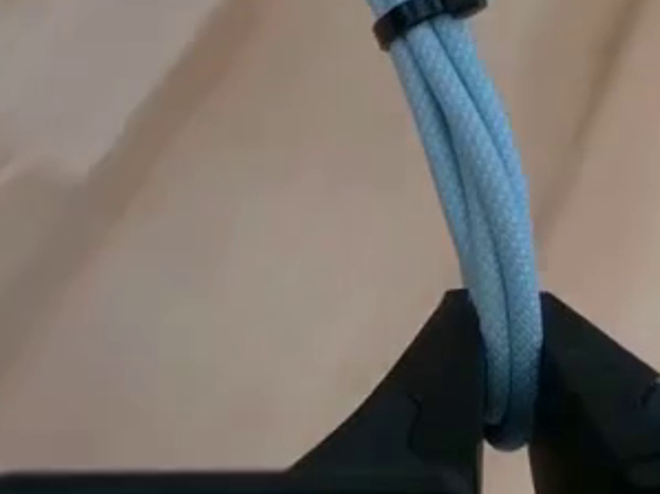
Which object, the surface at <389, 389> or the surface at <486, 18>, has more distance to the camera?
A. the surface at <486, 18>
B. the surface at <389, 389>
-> A
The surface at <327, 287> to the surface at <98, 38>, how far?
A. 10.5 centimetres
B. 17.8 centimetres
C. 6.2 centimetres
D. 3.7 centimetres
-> A
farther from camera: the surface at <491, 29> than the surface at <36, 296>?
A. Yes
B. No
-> A
